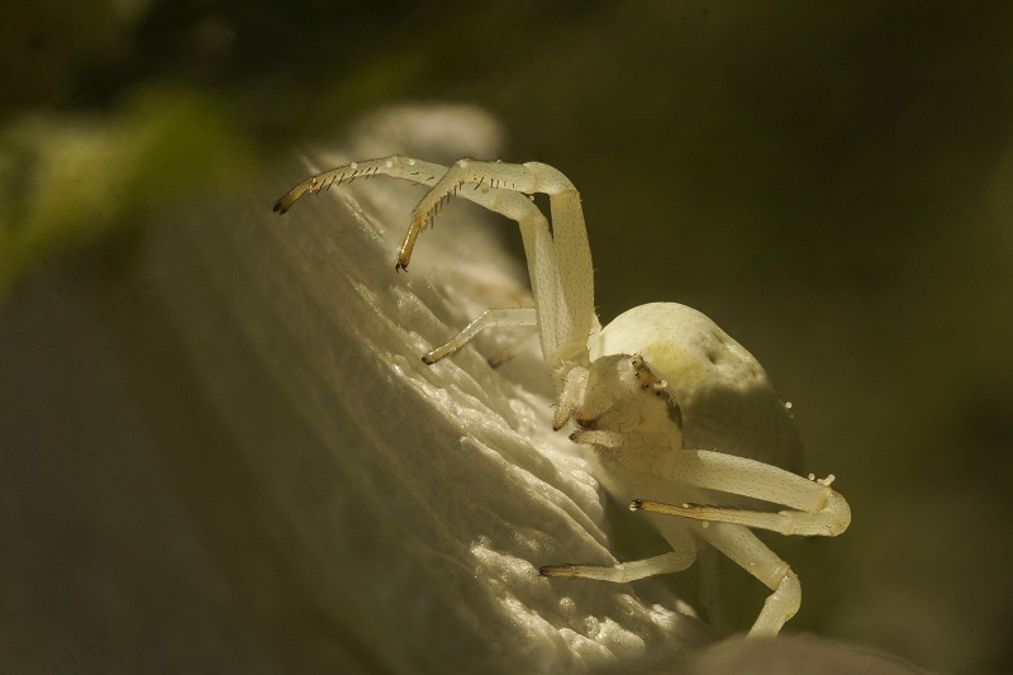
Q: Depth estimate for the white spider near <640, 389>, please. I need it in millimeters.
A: 44 mm
